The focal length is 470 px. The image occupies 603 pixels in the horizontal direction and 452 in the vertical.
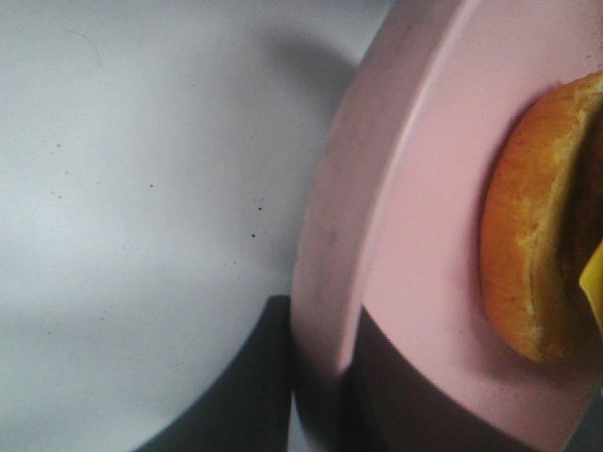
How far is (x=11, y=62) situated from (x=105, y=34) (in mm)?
31

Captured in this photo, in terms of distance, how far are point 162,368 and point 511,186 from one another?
16.6 centimetres

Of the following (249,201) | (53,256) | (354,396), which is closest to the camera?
(354,396)

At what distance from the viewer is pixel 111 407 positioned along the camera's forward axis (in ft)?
0.67

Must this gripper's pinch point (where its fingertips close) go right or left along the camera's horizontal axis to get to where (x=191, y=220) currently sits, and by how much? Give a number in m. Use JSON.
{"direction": "left", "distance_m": 0.049}

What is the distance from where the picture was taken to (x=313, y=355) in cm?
8.6

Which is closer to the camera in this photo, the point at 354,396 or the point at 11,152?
the point at 354,396

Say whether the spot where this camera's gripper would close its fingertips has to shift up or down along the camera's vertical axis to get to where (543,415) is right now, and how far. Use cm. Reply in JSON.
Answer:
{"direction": "down", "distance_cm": 4.5}

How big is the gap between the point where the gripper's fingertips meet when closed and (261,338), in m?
0.03

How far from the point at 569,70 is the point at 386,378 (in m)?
0.13

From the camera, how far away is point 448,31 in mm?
77

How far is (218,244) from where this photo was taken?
0.22m

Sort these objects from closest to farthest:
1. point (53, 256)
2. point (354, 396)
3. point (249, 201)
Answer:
point (354, 396) < point (53, 256) < point (249, 201)

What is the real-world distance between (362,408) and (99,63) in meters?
0.14

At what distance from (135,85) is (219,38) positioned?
4.3 cm

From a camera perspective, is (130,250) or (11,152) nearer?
(11,152)

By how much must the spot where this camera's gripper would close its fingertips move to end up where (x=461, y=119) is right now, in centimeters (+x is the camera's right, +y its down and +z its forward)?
(4.5, -5.7, 1.6)

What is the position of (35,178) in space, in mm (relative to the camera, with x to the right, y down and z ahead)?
(-89, -10, 158)

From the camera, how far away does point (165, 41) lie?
0.18 meters

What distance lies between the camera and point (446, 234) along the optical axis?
146 millimetres

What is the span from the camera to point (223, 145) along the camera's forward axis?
207 mm

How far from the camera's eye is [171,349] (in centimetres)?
21.7

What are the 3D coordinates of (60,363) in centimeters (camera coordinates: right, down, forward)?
(-9.2, 5.9, 18.1)

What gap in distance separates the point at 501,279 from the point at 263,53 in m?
0.14

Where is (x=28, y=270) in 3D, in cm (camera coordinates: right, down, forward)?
(-9.4, 2.1, 16.4)

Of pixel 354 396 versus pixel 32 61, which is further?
pixel 32 61

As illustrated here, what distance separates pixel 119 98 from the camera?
6.71 inches
